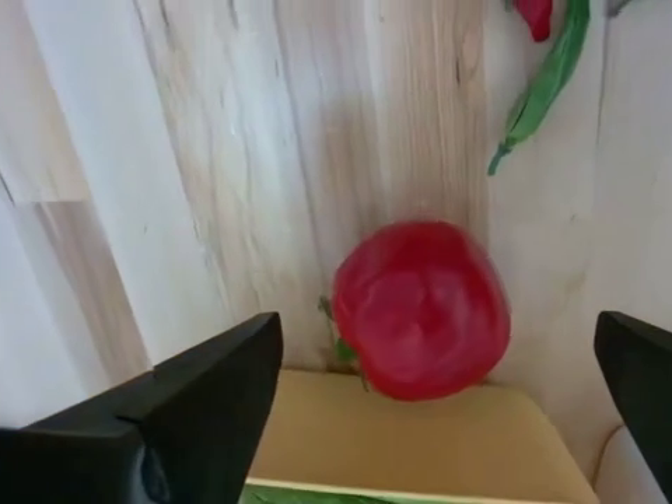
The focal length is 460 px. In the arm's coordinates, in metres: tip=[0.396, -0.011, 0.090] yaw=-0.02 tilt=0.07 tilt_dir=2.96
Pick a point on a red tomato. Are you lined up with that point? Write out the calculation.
Red tomato: pixel (419, 307)
Where the gripper would land: (438, 268)
Error right in the image ~ -0.007 m
Error up in the image ~ -0.012 m
Image right, in the arm's axes = (cos(yaw), sin(yaw)) = (cos(-0.02), sin(-0.02)) = (1.000, -0.020)
Image up, in the arm's axes = (-sin(yaw), cos(yaw)) = (0.020, 1.000)
Move = error right * image right + error up * image up = -0.007 * (1.000, -0.020) + (-0.012) * (0.020, 1.000) = (-0.007, -0.012) m
Goal = tip + move = (0.396, -0.011) + (-0.007, -0.012) = (0.389, -0.023) m
Distance to move = sqrt((-0.007)**2 + (-0.012)**2) = 0.014 m
Lined up (within 0.02 m)? 0.014 < 0.02, so yes
